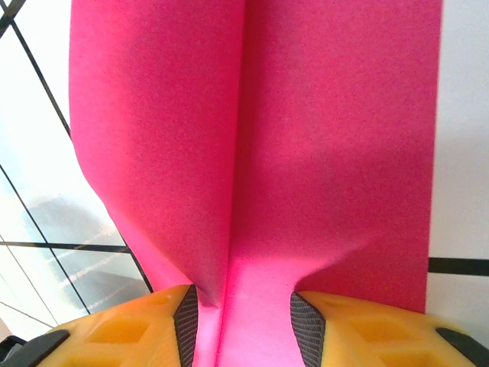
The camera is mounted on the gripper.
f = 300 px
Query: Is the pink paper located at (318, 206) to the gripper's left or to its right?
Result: Right
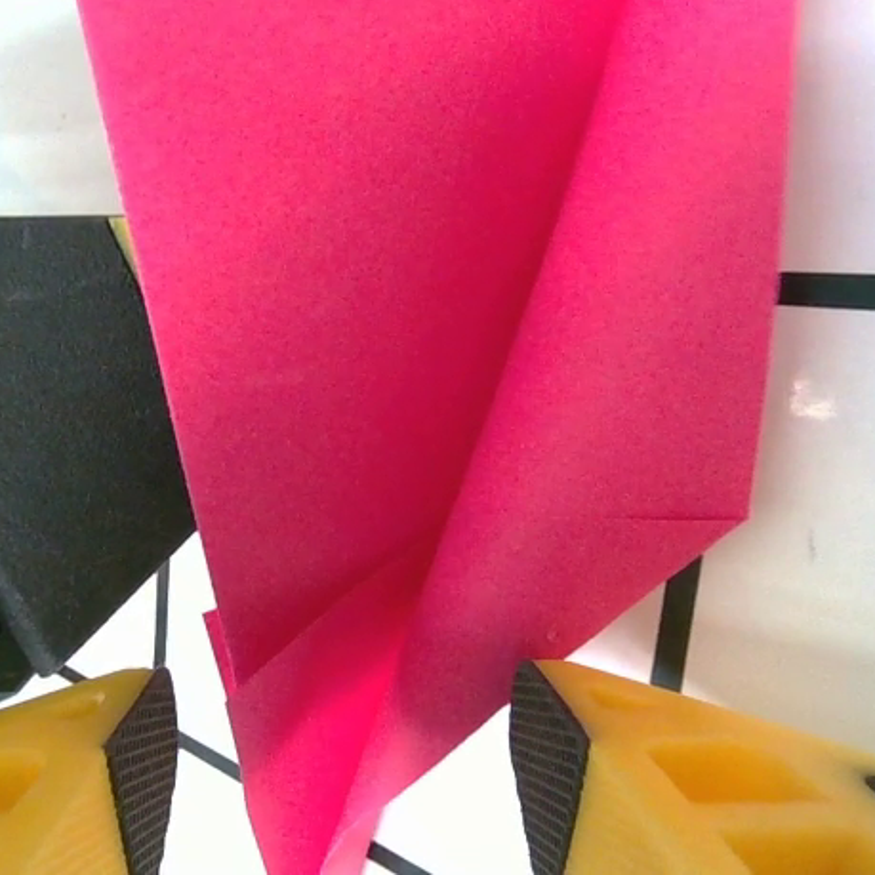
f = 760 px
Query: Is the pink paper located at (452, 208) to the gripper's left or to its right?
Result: Right
